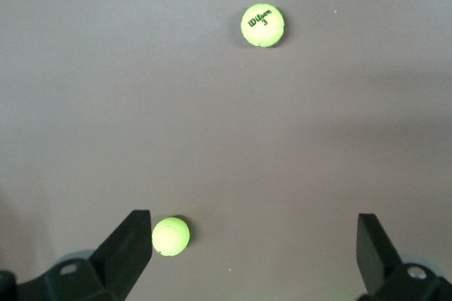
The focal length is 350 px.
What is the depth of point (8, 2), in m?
0.616
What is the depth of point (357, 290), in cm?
68.2
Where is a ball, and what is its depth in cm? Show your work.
Position in the image: (262, 20)
Endpoints: (240, 25), (284, 25)
Size in the image = 284 - 240 = 44 px
Physical size: about 6.8 cm
Depth = focal length * physical size / size in the image = 350 * 6.8 / 44 = 54.1 cm
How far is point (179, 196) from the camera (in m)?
0.666
